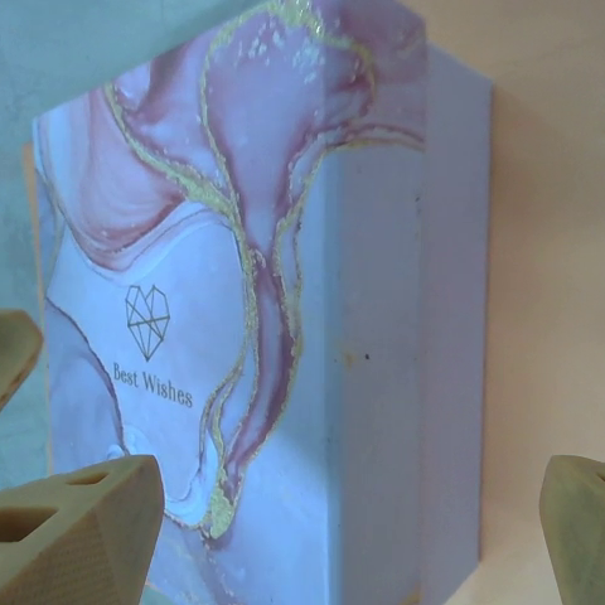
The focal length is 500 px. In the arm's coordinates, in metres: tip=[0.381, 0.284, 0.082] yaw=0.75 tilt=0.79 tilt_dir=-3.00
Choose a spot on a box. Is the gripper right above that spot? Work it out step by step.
Box: pixel (260, 204)
Going straight down, the gripper lands at: (363, 473)
Offset right in the picture ≈ -0.021 m
Offset up in the picture ≈ 0.052 m
Picture right, in the arm's axes = (cos(yaw), sin(yaw)) = (cos(0.75), sin(0.75)) = (0.732, 0.682)
Picture up, in the arm's axes = (-sin(yaw), cos(yaw)) = (-0.682, 0.732)
Move = offset right × picture right + offset up × picture up = -0.021 × (0.732, 0.682) + 0.052 × (-0.682, 0.732) = (-0.051, 0.024) m
New position = tip + move = (0.381, 0.284) + (-0.051, 0.024) = (0.330, 0.308) m
Length of the move = √((-0.051)² + 0.024²) = 0.056 m
Lined up (within 0.02 m)? 0.056 ≥ 0.02, so no
